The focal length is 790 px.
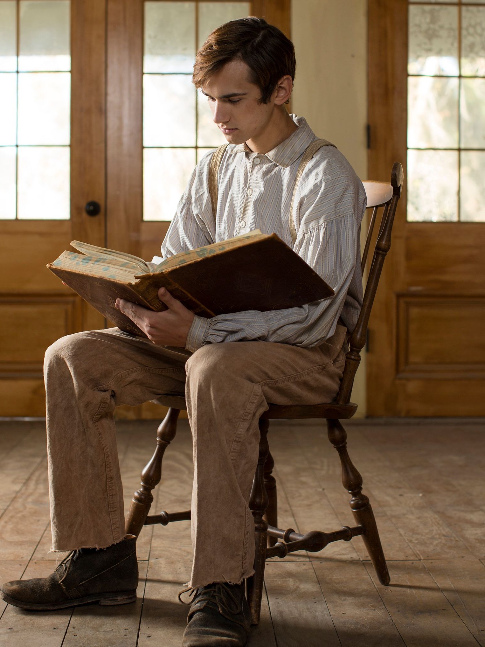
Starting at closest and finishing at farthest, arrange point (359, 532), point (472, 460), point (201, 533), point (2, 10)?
point (201, 533), point (359, 532), point (472, 460), point (2, 10)

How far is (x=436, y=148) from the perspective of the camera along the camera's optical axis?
142 inches

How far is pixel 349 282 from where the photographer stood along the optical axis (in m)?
1.59

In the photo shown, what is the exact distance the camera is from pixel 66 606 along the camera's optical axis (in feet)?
5.20

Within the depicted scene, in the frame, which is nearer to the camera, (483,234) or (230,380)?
(230,380)

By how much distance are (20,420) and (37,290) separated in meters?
0.59

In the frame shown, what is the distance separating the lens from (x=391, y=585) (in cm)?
174

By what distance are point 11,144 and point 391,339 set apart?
192 cm

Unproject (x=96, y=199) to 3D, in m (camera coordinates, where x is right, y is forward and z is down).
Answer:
(-0.65, 3.53, -0.56)

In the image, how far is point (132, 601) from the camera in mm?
1626

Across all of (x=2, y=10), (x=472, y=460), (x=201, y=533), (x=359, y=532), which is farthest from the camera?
(x=2, y=10)

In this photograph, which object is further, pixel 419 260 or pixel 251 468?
pixel 419 260

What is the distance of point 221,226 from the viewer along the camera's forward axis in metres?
1.79

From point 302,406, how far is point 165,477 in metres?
1.16

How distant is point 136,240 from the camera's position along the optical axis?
11.6 ft

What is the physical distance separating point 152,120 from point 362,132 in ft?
3.10

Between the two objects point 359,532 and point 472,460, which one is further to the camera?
point 472,460

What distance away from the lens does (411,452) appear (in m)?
2.99

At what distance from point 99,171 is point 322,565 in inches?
88.4

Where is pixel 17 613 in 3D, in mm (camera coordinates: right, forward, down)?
(-443, 1564, 570)

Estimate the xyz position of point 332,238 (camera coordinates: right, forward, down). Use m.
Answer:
(0.18, 1.54, -0.17)

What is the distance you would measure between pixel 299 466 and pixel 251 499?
4.03 ft

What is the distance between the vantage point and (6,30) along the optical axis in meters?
3.52
